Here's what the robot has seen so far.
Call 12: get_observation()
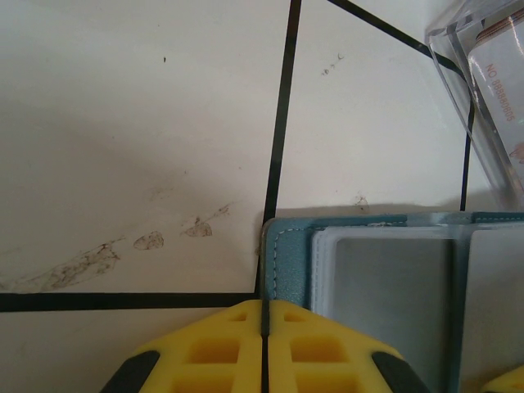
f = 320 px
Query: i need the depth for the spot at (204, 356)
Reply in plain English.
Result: Its depth is about 7.1 cm.
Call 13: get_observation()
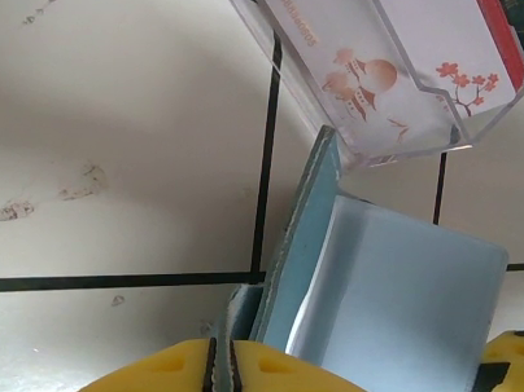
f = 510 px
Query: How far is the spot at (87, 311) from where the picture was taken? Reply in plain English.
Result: Its depth is about 15.3 cm.
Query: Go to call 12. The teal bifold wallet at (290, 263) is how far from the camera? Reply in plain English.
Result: About 9.6 cm.
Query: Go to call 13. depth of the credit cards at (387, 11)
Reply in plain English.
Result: 16.6 cm from the camera.
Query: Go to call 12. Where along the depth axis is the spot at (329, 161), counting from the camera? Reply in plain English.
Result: About 10.8 cm.
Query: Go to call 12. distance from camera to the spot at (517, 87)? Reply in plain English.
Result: Around 13.4 cm.
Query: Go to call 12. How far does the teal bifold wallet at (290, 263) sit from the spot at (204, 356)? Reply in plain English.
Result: Looks like 3.6 cm.
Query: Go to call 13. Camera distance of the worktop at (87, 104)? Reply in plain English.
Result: The depth is 14.6 cm.
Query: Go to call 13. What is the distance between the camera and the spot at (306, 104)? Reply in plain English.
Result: About 19.4 cm.
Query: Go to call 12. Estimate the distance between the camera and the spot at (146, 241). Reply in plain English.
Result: Its depth is about 8.0 cm.
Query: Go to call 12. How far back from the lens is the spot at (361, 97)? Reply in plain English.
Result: Close to 11.4 cm.
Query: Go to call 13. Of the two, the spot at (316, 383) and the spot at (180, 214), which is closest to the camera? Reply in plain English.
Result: It's the spot at (316, 383).
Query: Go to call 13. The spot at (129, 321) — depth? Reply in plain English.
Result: Looks like 16.2 cm.
